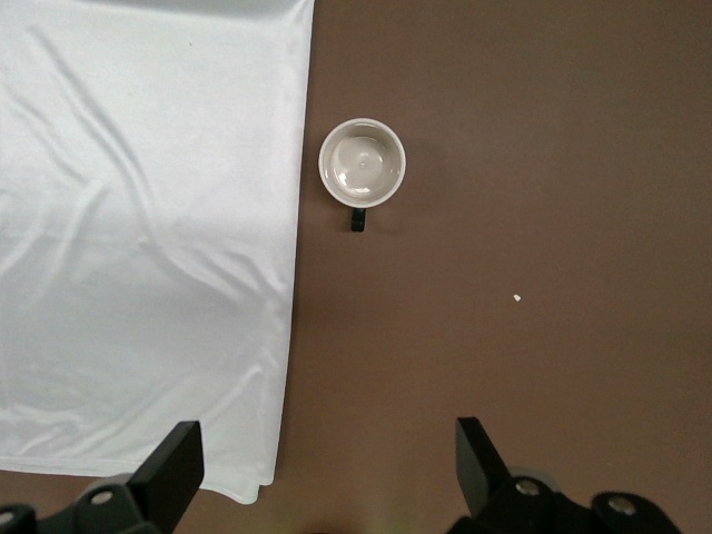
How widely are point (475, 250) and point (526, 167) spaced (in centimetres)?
12.3

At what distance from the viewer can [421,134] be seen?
54.2 cm

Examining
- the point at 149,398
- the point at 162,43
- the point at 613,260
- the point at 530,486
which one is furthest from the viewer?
the point at 149,398

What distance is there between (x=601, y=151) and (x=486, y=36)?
0.666 feet

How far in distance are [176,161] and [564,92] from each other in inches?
19.55

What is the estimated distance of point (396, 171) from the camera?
499 millimetres

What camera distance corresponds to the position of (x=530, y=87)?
526 mm

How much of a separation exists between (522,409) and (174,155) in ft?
1.937

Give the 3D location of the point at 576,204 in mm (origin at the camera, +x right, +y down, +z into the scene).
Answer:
(282, -83, 552)

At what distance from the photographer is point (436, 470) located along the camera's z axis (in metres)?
0.637

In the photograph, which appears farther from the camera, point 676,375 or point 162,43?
point 676,375

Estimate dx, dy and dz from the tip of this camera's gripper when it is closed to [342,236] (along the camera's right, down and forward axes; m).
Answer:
(-0.011, -0.102, 0.407)

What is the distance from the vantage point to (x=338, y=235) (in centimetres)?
57.1

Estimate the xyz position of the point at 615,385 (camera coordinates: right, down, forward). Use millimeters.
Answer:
(363, 165, 602)

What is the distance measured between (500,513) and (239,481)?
0.645m

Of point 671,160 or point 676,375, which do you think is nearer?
point 671,160

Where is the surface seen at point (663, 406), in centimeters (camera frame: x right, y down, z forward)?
(43.4, 19.6, 60.6)

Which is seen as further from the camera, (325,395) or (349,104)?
(325,395)

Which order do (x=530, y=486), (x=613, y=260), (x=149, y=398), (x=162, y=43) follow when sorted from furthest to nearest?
(x=149, y=398), (x=613, y=260), (x=162, y=43), (x=530, y=486)

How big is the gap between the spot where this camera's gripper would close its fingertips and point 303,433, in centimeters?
50.5

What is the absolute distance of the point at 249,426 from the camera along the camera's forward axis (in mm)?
628

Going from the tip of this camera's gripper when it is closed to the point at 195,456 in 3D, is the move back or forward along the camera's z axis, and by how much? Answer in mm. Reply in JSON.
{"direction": "back", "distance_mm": 20}

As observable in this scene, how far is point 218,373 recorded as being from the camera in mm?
613

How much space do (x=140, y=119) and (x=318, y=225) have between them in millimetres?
263

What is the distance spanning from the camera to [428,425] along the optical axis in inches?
24.49

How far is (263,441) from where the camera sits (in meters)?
0.632

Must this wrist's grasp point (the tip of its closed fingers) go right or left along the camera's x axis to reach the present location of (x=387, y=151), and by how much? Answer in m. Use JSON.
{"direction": "right", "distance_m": 0.047}
